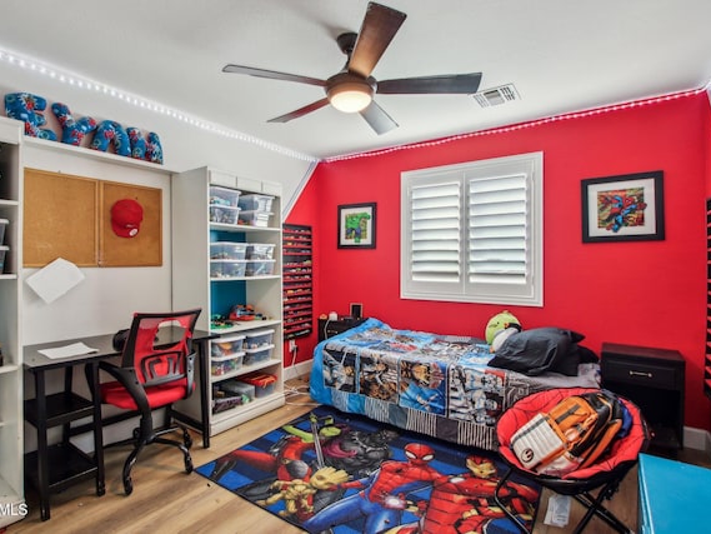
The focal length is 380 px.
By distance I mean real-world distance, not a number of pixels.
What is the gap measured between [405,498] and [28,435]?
2.38m

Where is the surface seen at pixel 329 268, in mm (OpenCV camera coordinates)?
(-333, 15, 4708)

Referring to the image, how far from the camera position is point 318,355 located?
3481 millimetres

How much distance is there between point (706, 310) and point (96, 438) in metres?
4.12

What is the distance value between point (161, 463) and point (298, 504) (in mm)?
1069

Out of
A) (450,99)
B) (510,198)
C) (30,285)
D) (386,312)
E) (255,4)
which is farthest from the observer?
(386,312)

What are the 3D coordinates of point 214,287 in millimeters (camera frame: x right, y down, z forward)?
(-1298, 183, 3446)

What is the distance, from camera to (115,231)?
109 inches

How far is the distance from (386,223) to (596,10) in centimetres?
261

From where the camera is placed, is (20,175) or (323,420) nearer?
(20,175)

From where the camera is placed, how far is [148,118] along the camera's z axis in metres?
2.96

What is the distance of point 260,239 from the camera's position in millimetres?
3706

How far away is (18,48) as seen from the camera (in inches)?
85.4

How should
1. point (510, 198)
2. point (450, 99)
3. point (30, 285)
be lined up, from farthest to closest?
point (510, 198) → point (450, 99) → point (30, 285)

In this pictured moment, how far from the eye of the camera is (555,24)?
209 cm

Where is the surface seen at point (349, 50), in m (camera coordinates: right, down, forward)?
(-0.04, -1.24, 2.20)

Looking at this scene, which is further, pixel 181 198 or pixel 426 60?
pixel 181 198

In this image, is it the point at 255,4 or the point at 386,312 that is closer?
the point at 255,4

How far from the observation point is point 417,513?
2.09m

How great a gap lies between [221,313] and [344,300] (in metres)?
1.55

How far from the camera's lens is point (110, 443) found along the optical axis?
275cm

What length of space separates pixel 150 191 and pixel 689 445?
4474mm

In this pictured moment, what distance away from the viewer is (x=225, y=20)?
1.99 meters
